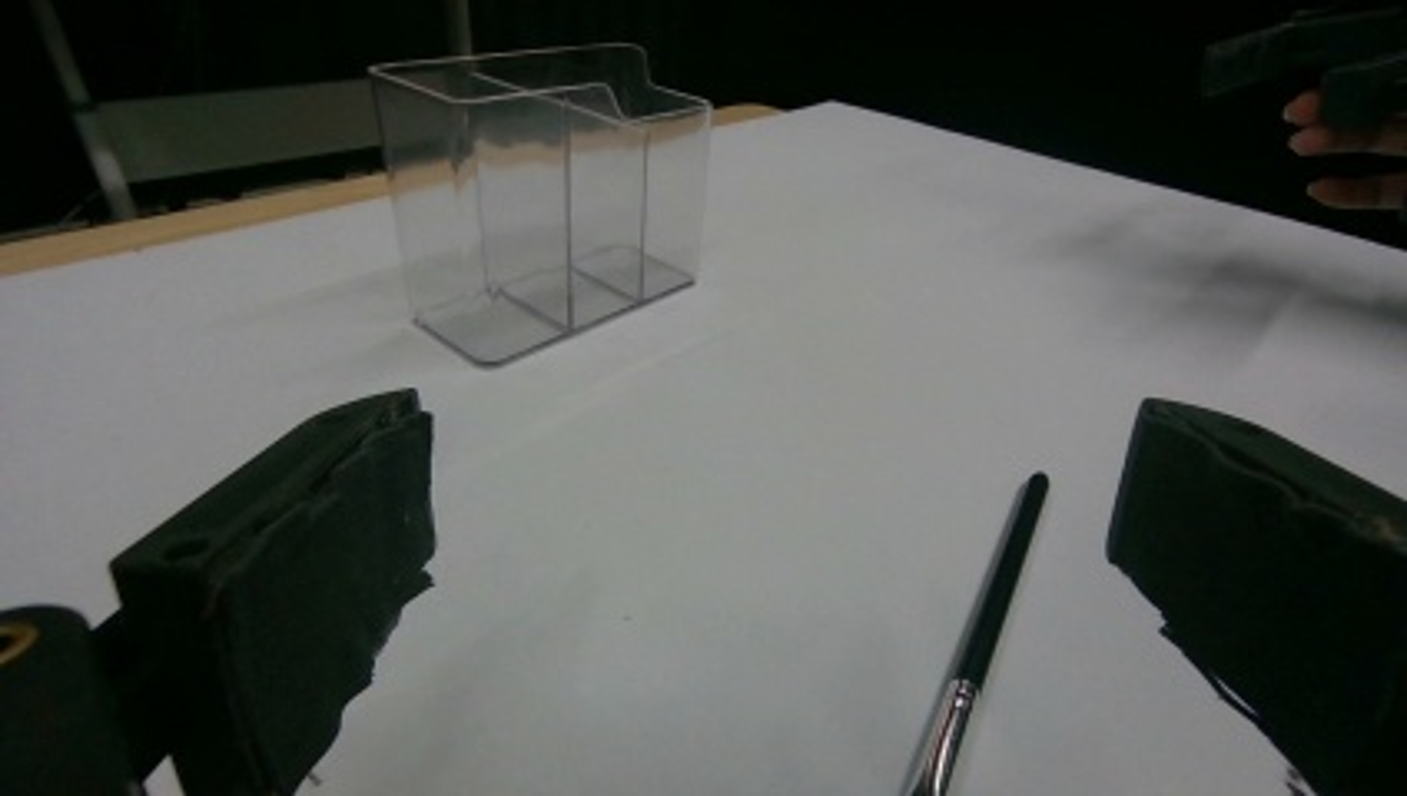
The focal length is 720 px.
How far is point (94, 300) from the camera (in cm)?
29.6
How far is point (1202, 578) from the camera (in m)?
0.077
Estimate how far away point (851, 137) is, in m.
0.613
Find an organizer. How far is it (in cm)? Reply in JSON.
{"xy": [545, 150], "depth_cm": 25.8}
